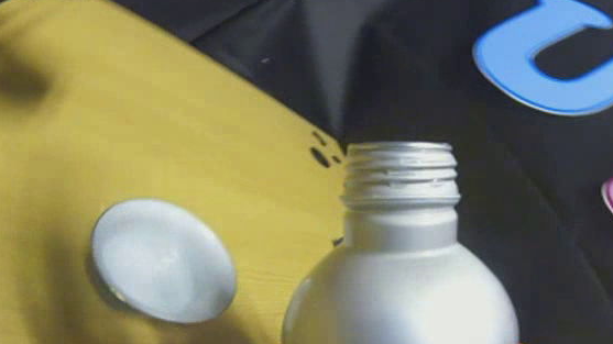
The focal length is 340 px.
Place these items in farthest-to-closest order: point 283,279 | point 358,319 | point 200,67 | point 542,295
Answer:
point 200,67 → point 542,295 → point 283,279 → point 358,319

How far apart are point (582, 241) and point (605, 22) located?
43.0 centimetres

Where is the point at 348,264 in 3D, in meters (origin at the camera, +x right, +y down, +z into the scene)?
(0.011, 0.028, 0.086)

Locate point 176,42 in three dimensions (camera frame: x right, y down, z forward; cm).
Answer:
(-24.7, -26.6, 49.2)

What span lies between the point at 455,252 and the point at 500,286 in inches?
0.84

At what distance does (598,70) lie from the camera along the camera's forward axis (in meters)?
0.321

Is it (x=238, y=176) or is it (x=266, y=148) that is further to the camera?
(x=266, y=148)

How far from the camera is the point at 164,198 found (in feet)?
0.772

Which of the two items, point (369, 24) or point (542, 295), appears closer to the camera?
point (542, 295)

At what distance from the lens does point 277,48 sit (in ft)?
2.118

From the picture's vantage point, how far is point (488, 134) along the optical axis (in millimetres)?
436

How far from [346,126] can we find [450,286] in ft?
1.855

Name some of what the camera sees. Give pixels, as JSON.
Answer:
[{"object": "capless water bottle", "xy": [398, 325]}]

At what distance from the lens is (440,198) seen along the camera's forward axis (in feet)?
0.269

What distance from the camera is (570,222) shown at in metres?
0.320

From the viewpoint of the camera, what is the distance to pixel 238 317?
7.71 inches

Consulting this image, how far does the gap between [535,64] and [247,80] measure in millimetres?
475

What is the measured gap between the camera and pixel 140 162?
0.797 feet
